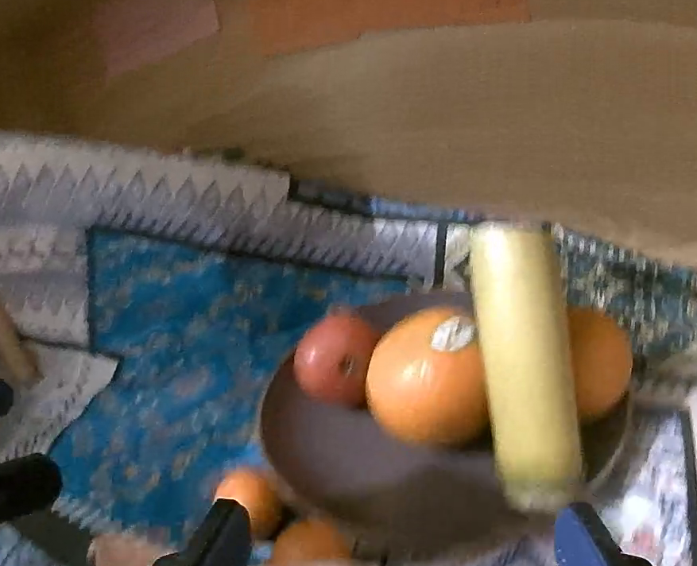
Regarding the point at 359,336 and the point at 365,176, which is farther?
the point at 365,176

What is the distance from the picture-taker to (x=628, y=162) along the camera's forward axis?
0.289m

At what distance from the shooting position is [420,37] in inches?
12.31

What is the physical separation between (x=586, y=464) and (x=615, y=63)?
24.8 cm

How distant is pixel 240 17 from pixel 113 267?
0.726 feet

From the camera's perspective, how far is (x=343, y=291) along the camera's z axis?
375 mm

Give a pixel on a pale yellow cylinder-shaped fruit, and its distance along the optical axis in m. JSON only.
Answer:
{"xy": [526, 369], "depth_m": 0.177}

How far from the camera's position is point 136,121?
0.453 m

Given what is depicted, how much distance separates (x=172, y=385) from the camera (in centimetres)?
32.1

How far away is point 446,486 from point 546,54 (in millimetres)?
272

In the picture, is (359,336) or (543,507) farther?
(359,336)

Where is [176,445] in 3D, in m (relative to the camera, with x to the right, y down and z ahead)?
(-0.108, 0.095, 0.277)

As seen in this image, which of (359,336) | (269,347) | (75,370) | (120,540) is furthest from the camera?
(75,370)

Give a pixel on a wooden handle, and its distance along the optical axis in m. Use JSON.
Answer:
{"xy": [6, 339], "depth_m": 0.347}

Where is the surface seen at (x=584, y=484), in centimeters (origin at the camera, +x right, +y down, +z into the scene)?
(9.7, 8.0, 17.2)

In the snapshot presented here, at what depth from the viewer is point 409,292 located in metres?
0.361

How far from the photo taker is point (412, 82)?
0.332 m

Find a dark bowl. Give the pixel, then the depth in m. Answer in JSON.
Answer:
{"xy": [351, 472], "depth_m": 0.223}

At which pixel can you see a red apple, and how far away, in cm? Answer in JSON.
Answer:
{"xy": [335, 357], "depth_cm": 24.8}

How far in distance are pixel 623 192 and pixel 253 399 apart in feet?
0.933

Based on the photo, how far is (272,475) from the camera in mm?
214
